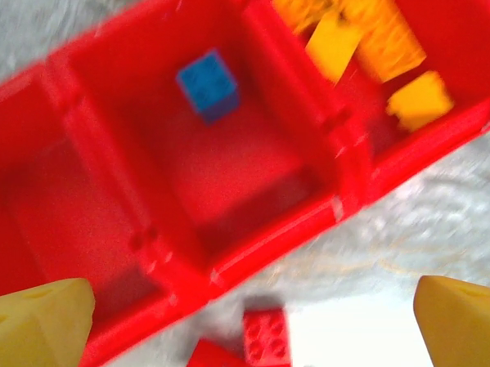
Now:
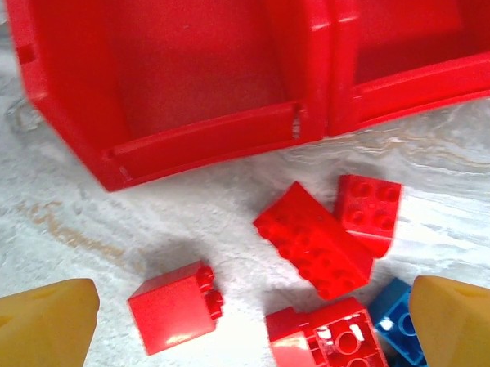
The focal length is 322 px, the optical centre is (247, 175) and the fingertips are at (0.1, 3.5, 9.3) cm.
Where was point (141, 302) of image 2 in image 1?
out of view
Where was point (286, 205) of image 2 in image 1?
[196, 359]
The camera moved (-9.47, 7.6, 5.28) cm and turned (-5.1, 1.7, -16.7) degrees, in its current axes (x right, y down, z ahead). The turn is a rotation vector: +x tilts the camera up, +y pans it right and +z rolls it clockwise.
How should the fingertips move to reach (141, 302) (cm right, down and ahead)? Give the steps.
Match in image 1: out of view, so can't triangulate
Estimated depth ≈ 16.6 cm
Right of the camera = (x - centre x) · depth / focal length = (141 - 247) · 16.6 / 322 = -5.5 cm
Down from the camera = (y - centre y) · depth / focal length = (302 - 175) · 16.6 / 322 = 6.5 cm
Offset = (right, down, depth) - fingertips = (-5.5, 6.5, 16.6) - (0.1, 3.5, 9.3) = (-5.6, 3.0, 7.3) cm
Between the fingers? no
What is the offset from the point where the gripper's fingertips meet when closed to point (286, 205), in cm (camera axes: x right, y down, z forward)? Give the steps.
Match in image 1: (196, 359)
Lens distortion: small
Without the rotation = (196, 359) rotated by (5.1, -1.7, 16.7) degrees = (144, 302)
Disparity in x = 144 - 286 = -142 px
Pixels from centre = 144 - 247 = -103 px
Depth = (focal length · move right - pixels from centre · move ahead) / disparity = (322 · (-9.47) - (-103) · 5.28) / (-142) = (-3049.34 - (-543.84)) / (-142) = -2505.5 / (-142) = 17.6 cm
Right of the camera = (x - centre x) · depth / focal length = (286 - 247) · 17.6 / 322 = 2.1 cm
Down from the camera = (y - centre y) · depth / focal length = (205 - 175) · 17.6 / 322 = 1.6 cm
Offset = (right, down, depth) - fingertips = (2.1, 1.6, 17.6) - (0.1, 3.5, 9.3) = (2.0, -1.9, 8.3) cm
Between the fingers? no
